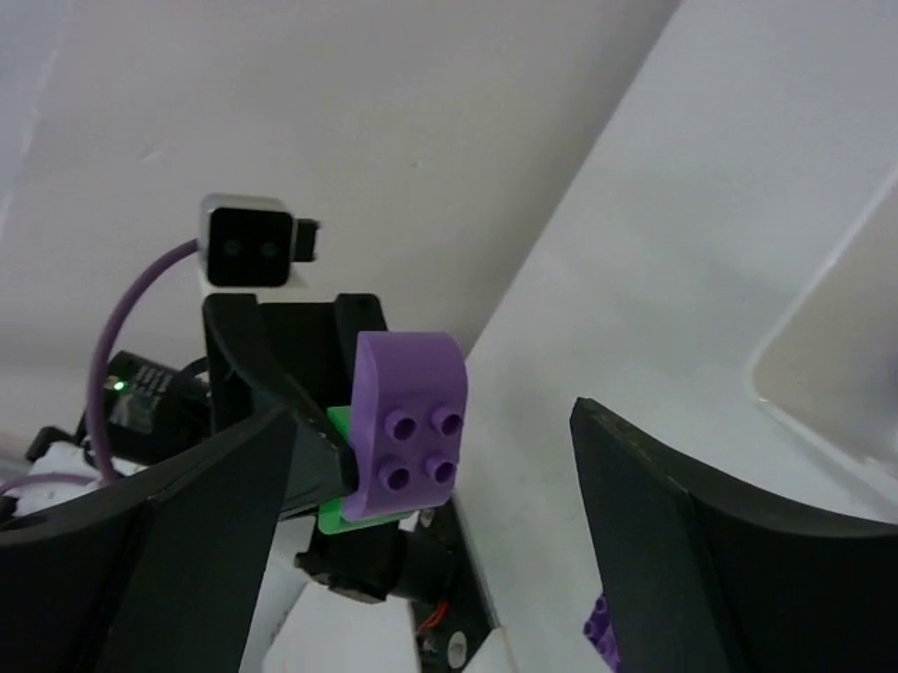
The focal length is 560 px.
**Question:** Need the left-right offset of the long green lego @ [331, 525] wrt the fingertips. In centimetres, please. No need to be exact.
**Answer:** 4 cm left

**Question:** Can you confirm the jaws are lined up with the purple brick @ [410, 382] to within 2 cm? (yes/no)
**Answer:** yes

